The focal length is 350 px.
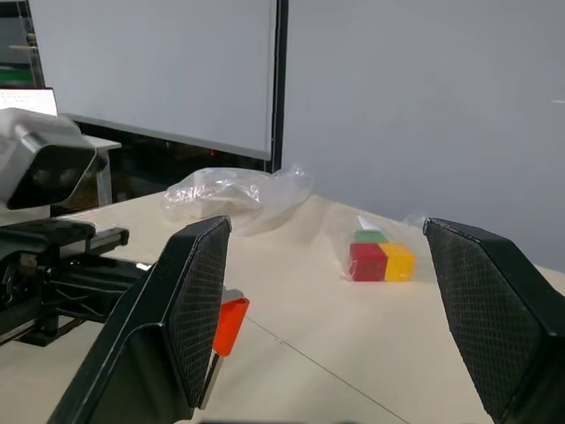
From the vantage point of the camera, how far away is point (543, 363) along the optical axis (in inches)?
2.26

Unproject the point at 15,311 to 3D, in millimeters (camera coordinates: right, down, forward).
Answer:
(-108, 41, 142)

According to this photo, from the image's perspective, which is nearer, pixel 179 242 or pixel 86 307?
pixel 179 242

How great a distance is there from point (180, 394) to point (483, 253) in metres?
0.067

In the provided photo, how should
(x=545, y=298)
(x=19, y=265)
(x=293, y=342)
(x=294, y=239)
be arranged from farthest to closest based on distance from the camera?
(x=294, y=239) → (x=293, y=342) → (x=19, y=265) → (x=545, y=298)

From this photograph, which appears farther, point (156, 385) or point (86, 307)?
point (86, 307)

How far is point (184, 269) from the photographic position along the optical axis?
0.067m

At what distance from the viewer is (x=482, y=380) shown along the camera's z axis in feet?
0.238

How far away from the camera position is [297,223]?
622 millimetres

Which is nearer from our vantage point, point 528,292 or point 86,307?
point 528,292

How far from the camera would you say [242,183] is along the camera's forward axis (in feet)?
1.972

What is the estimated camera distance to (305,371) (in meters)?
0.314

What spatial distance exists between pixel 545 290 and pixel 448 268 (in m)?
0.024

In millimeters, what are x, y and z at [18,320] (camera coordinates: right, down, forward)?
(-106, 45, 142)

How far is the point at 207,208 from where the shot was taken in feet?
1.918

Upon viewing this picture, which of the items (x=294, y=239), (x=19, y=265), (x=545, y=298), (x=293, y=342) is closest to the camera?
(x=545, y=298)

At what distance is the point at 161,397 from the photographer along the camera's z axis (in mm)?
65

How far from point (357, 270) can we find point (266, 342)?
6.44 inches

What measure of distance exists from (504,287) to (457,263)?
16 millimetres

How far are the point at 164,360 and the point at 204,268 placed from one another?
20 millimetres

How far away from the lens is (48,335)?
17.5 cm

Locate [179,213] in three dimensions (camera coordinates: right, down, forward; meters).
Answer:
(-0.166, 0.003, 0.593)

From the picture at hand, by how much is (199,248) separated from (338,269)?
426 millimetres
